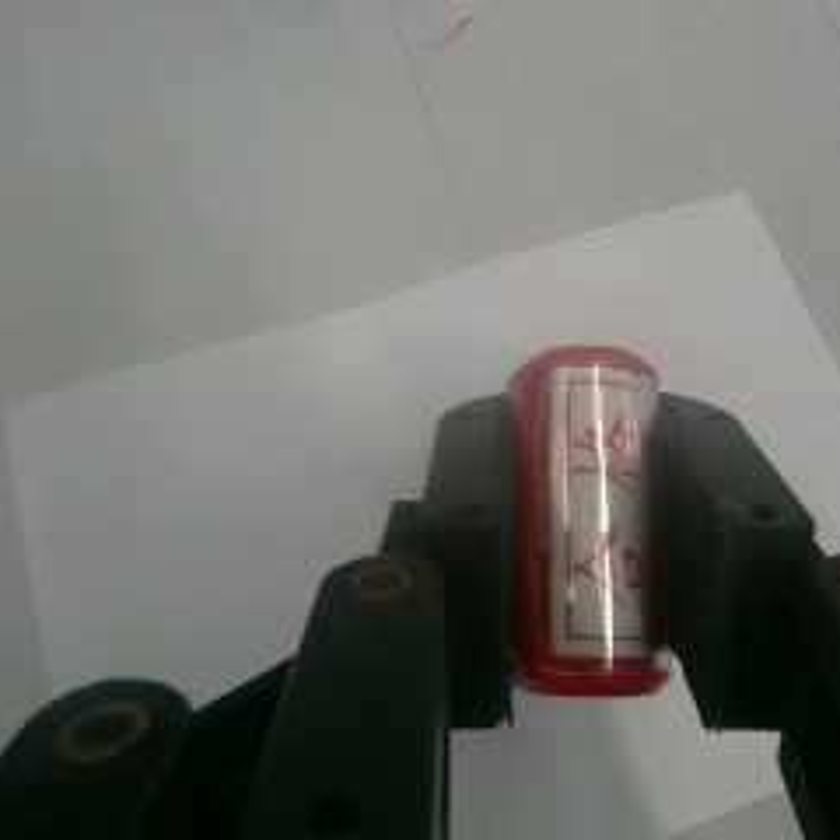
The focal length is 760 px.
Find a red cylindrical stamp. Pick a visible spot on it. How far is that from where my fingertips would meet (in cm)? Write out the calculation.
Where the fingertips would meet: pixel (573, 463), depth: about 11.2 cm
Red cylindrical stamp: pixel (582, 390), depth: about 9.3 cm
Ahead = object depth - fingertip depth = 9.3 - 11.2 = -1.9 cm
Right of the fingertips: about 0.0 cm
Down from the fingertips: about -1.0 cm
Distance = sqrt(ahead^2 + right^2 + down^2) = sqrt((-1.9)^2 + 0.0^2 + (-1.0)^2) = 2.1 cm
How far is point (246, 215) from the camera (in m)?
0.15
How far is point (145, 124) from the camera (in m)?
0.15
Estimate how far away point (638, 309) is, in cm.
14.5
